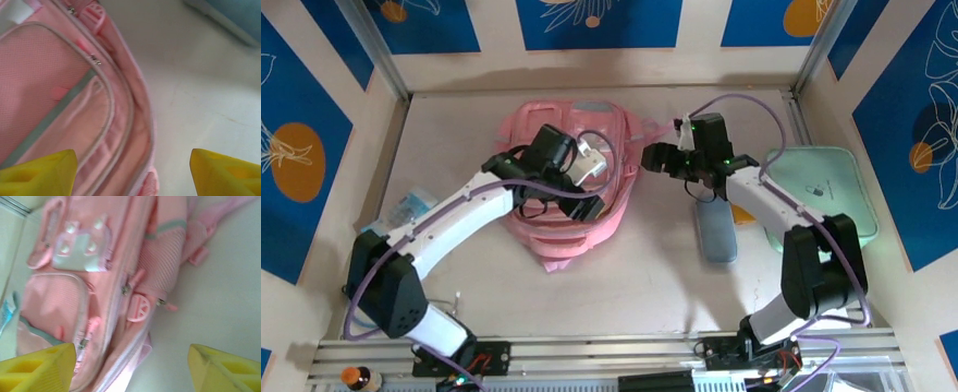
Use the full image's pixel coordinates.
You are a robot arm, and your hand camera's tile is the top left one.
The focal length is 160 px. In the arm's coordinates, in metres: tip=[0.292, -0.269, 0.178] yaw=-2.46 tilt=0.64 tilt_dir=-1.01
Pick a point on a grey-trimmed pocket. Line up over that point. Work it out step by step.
Grey-trimmed pocket: at (48, 102)
Going straight down, the gripper lands at: (124, 139)
Error right in the picture ≈ -0.081 m
Error up in the picture ≈ 0.044 m
Picture right, in the arm's axes = (cos(yaw), sin(yaw)) = (cos(-2.46), sin(-2.46)) = (-0.777, -0.630)
Picture up, in the arm's axes = (-sin(yaw), cos(yaw)) = (0.630, -0.777)
Move = error right * picture right + error up * picture up = -0.081 * (-0.777, -0.630) + 0.044 * (0.630, -0.777) = (0.091, 0.017) m
New position = tip + move = (0.292, -0.269) + (0.091, 0.017) = (0.383, -0.252) m
Length of the move = sqrt(0.091^2 + 0.017^2) = 0.093 m
Lined up before the move (within 0.02 m)? 0.093 >= 0.02, so no
